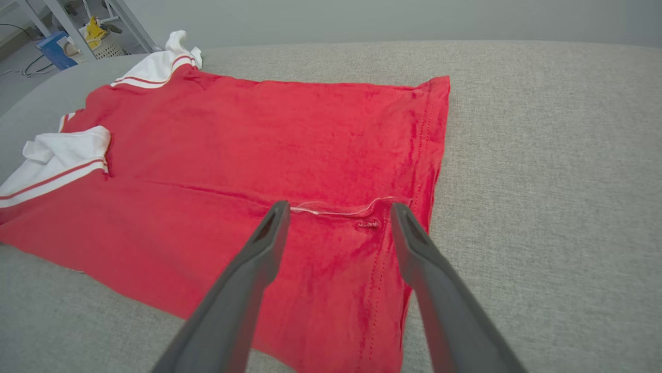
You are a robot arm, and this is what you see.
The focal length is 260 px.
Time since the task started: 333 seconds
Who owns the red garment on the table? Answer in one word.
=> Unknown
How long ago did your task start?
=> 333 seconds ago
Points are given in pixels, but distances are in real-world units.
How far apart, point to point, are pixel 591,216 and pixel 556,352?
=> 8.7 cm
Depth reading at the blue box at 51,43?
=> 117.0 cm
Assess if pixel 426,63 is at a larger distance from the camera than pixel 591,216. Return a boolean.
=> true
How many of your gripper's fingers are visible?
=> Two of my gripper's fingers are visible.
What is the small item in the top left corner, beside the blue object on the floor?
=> A yellow object in a basket
